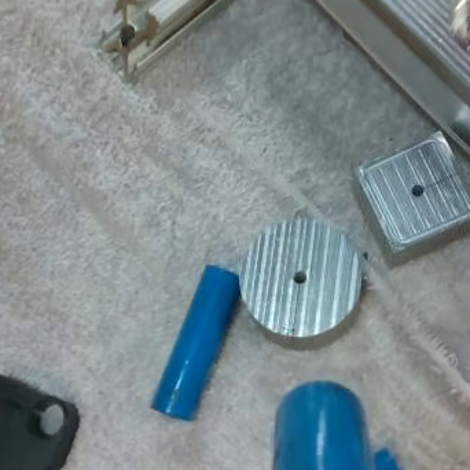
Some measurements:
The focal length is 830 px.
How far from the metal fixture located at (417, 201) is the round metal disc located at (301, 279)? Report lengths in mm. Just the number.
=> 56
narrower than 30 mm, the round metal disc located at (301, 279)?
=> no
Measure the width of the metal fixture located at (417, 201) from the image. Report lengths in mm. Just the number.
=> 39
